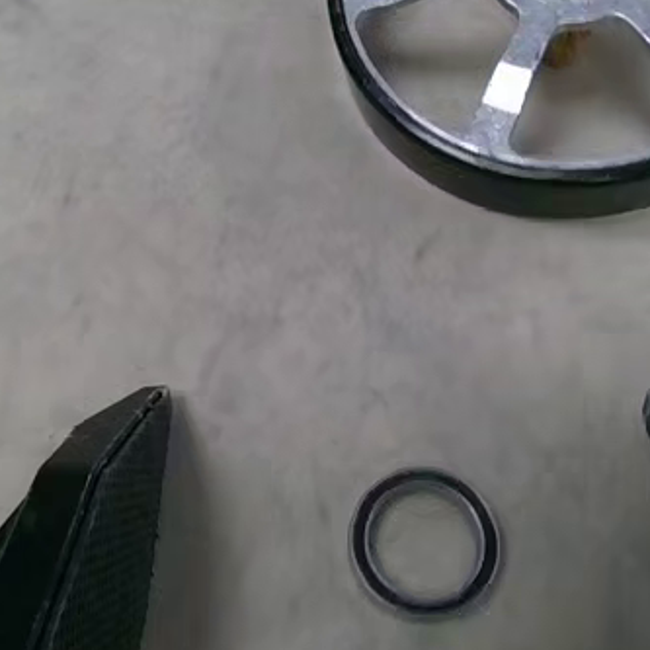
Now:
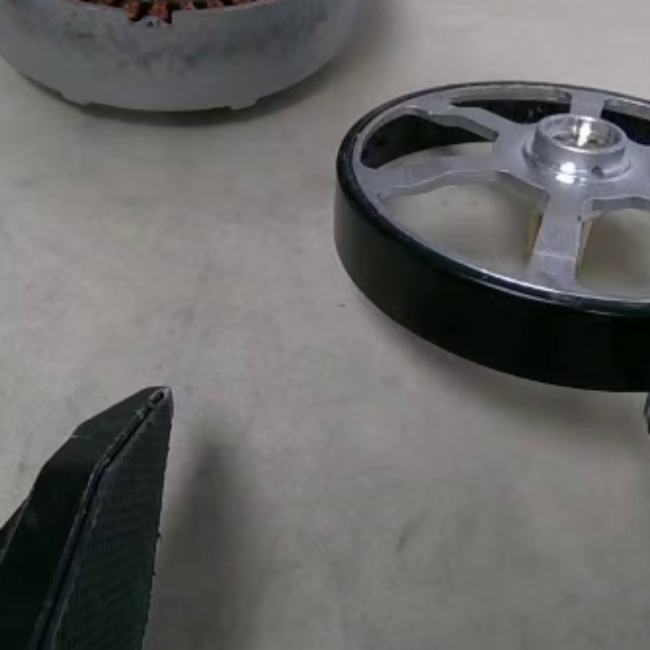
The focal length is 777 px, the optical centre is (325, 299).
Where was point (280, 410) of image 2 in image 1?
[302, 149]
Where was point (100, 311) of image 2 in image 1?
[134, 76]
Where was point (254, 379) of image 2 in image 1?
[278, 125]
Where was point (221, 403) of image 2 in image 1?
[248, 145]
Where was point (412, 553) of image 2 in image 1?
[427, 260]
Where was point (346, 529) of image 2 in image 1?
[365, 243]
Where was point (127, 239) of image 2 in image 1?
[157, 15]
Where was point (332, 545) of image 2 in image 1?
[352, 255]
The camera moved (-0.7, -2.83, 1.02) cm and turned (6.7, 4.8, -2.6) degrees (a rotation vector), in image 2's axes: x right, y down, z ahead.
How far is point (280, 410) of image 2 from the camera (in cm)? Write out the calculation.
In image 1: (302, 149)
Lens distortion: small
Without the rotation = (302, 149) rotated by (-6.7, -4.8, 2.6) degrees = (242, 239)
Disparity in y = 239 - 410 = -171 px
Pixels from centre = 239 - 299 = -60 px
Depth = (focal length · move down - pixels from centre · move ahead) / disparity = (777 · (-2.83) - (-60) · 1.02) / (-171) = (-2198.91 - (-61.2)) / (-171) = -2137.71 / (-171) = 12.5 cm
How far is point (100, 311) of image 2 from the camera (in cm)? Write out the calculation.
In image 1: (134, 76)
Lens distortion: small
Without the rotation = (134, 76) rotated by (-6.7, -4.8, 2.6) degrees = (78, 158)
Disparity in y = 158 - 311 = -153 px
Pixels from centre = 158 - 299 = -141 px
Depth = (focal length · move down - pixels from centre · move ahead) / disparity = (777 · (-2.83) - (-141) · 1.02) / (-153) = (-2198.91 - (-143.82)) / (-153) = -2055.09 / (-153) = 13.4 cm
